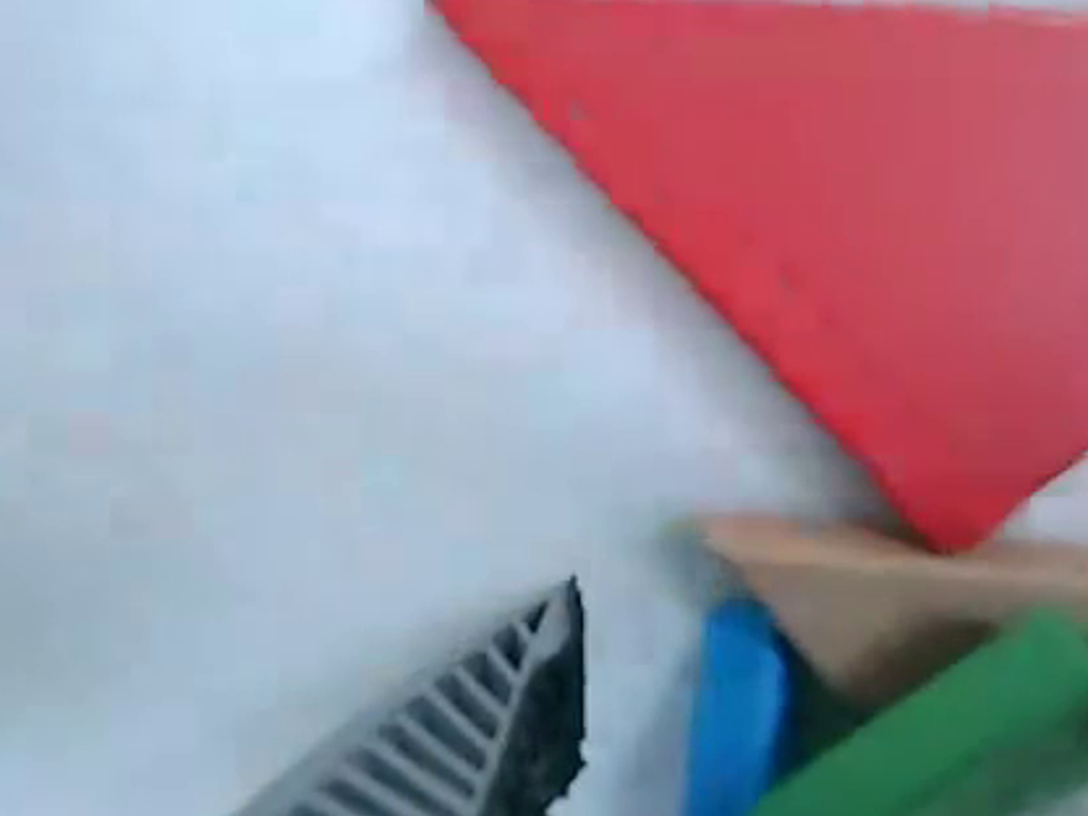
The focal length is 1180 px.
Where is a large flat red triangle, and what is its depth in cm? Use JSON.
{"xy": [995, 231], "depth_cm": 11.5}
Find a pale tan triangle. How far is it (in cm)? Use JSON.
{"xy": [916, 584], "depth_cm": 11.9}
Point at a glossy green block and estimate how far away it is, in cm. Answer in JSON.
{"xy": [942, 757], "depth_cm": 11.2}
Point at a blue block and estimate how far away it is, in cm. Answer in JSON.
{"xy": [738, 791], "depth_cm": 12.2}
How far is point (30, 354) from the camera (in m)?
0.12
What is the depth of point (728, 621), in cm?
12.6
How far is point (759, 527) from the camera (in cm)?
12.3
